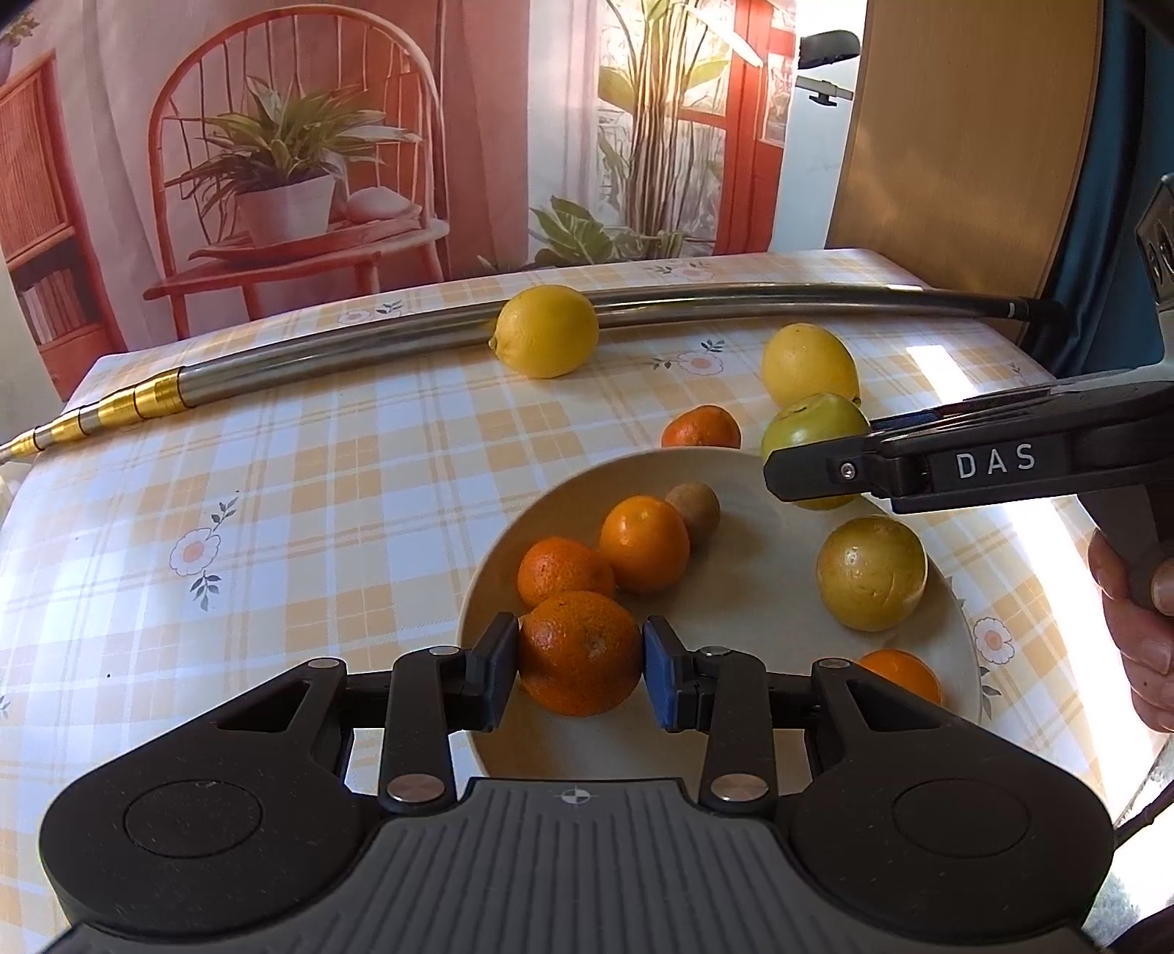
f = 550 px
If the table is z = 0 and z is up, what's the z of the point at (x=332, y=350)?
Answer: 19 millimeters
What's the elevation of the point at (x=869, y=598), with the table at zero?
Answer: 34 millimeters
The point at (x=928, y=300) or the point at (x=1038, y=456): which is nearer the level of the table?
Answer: the point at (x=928, y=300)
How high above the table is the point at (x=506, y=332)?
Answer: 35 millimeters
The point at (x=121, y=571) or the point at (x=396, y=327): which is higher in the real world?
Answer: the point at (x=396, y=327)
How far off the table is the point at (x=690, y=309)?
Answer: 15 millimeters
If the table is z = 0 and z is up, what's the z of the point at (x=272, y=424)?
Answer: 0 millimeters
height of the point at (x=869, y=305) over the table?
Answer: 16 millimeters
